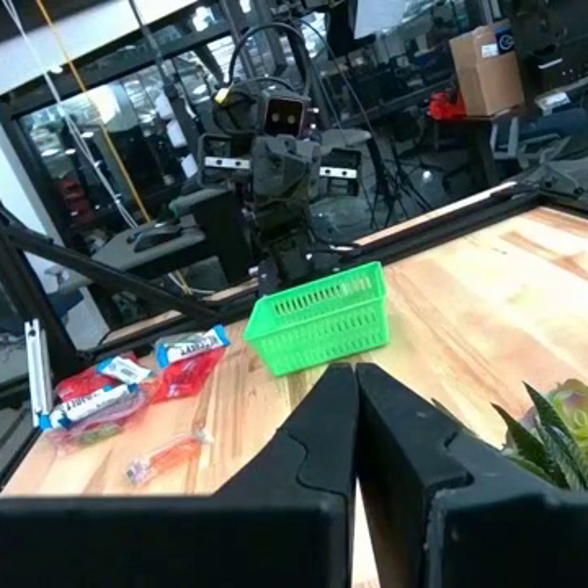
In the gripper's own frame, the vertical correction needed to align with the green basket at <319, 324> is 16 centimetres down.
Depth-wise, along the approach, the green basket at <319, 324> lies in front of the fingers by 39 centimetres.
